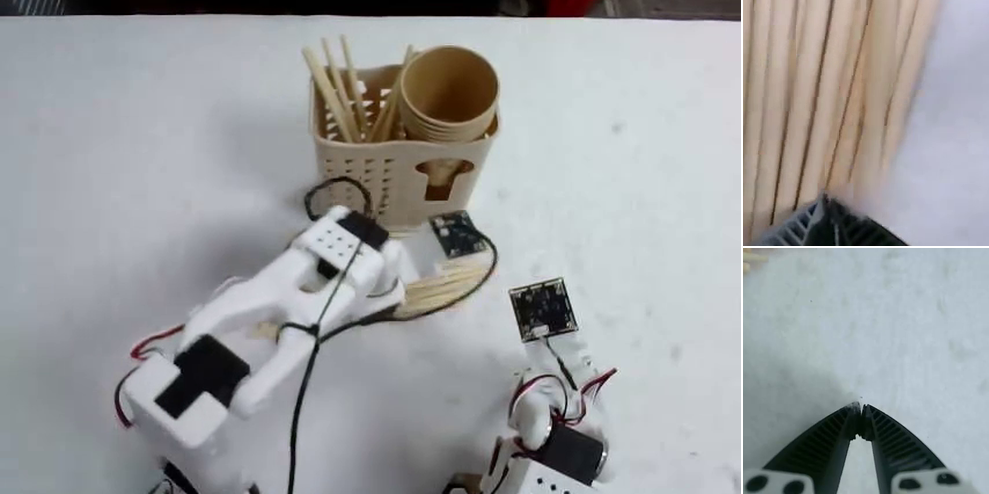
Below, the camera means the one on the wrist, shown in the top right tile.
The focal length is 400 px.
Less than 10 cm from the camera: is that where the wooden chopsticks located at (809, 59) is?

no

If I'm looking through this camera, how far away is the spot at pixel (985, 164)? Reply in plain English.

About 13.1 cm from the camera.

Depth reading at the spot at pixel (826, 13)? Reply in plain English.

It's about 13.2 cm away.

